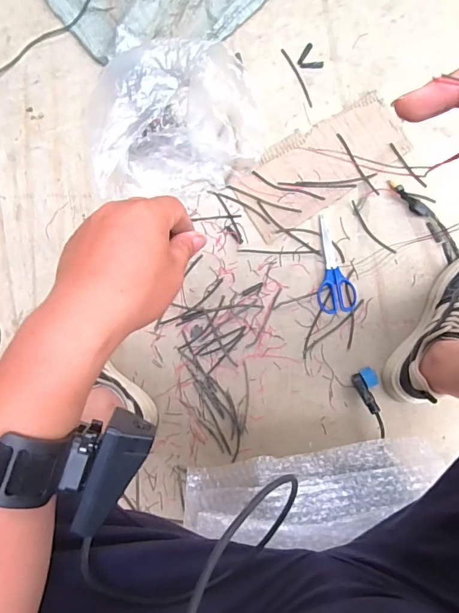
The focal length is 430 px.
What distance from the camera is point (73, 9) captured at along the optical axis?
0.76 m

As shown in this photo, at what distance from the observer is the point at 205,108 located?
0.70m

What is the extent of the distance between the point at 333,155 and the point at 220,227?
230 mm

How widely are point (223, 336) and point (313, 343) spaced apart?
15.5 cm

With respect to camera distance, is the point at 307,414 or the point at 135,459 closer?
the point at 135,459

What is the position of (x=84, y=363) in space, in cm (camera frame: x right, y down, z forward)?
(-7.7, 3.1, 23.1)

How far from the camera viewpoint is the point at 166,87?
2.039ft

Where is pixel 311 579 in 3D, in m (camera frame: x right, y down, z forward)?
(0.071, 0.233, 0.371)

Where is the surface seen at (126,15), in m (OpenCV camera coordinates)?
(-0.171, -0.483, 0.721)

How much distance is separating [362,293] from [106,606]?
0.58m

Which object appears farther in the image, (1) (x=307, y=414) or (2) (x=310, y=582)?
(1) (x=307, y=414)

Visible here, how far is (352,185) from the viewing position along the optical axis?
2.440 feet

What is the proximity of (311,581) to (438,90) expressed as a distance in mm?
373

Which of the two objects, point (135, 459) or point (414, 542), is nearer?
point (135, 459)

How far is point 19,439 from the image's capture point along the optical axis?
219mm

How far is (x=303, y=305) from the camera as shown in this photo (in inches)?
29.08

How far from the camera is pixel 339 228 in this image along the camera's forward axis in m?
0.74

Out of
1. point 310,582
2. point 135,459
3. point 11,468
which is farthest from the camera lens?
point 310,582

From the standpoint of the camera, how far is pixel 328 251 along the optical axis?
0.73 metres

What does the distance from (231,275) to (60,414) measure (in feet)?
1.76

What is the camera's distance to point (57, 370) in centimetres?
22.6

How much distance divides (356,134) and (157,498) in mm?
710

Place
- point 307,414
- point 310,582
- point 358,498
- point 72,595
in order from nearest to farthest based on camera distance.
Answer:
point 72,595 → point 310,582 → point 358,498 → point 307,414
